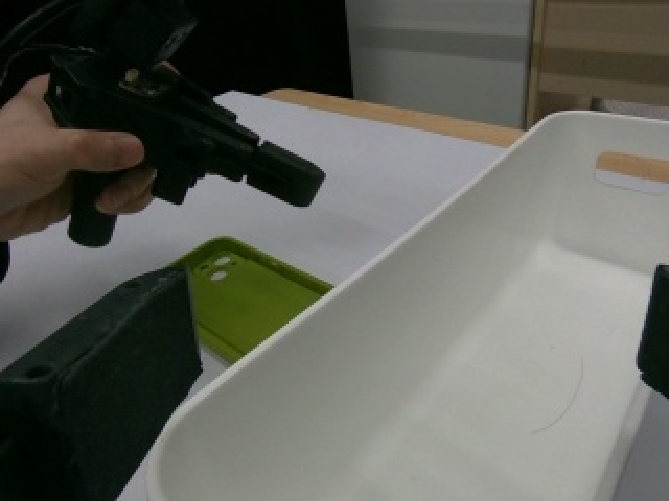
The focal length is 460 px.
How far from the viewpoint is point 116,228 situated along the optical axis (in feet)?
1.381

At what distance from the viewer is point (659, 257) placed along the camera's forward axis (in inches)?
10.08

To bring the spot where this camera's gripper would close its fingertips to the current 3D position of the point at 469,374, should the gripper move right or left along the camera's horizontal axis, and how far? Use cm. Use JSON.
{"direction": "right", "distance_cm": 5.1}

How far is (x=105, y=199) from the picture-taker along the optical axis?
258 mm

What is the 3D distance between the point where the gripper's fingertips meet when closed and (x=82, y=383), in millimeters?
73

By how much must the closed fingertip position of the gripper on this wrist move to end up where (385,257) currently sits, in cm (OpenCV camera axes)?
(0.0, -0.4, 5.8)

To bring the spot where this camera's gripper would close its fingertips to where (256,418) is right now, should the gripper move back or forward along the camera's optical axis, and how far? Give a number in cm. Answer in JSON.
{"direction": "forward", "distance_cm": 3.4}

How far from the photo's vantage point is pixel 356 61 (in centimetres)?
176.6

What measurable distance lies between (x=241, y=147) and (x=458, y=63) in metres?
1.459

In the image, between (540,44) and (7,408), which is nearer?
(7,408)

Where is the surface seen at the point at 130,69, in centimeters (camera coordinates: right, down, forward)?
(-9.7, -8.7, 22.7)

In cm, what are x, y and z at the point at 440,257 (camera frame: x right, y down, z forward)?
(4.8, 0.3, 20.1)

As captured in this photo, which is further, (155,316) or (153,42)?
(153,42)

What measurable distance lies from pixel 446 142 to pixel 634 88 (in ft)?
3.675

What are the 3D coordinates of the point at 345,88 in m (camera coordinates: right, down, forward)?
(0.048, -0.630, 1.766)

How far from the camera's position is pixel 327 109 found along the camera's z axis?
0.651m

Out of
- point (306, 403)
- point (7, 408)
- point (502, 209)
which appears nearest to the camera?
point (7, 408)

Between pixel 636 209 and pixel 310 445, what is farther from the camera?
pixel 636 209

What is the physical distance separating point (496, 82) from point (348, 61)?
1.891 ft

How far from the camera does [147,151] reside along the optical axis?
23.6 centimetres

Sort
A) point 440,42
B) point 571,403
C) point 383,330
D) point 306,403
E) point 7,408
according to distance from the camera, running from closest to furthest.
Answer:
point 7,408
point 306,403
point 383,330
point 571,403
point 440,42

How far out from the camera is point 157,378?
0.254ft

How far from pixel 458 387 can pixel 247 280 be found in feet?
0.540

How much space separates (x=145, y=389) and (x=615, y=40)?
1.525 metres

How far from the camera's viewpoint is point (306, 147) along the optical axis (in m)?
0.514

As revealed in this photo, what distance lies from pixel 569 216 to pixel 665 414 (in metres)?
0.132

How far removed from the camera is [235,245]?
0.352m
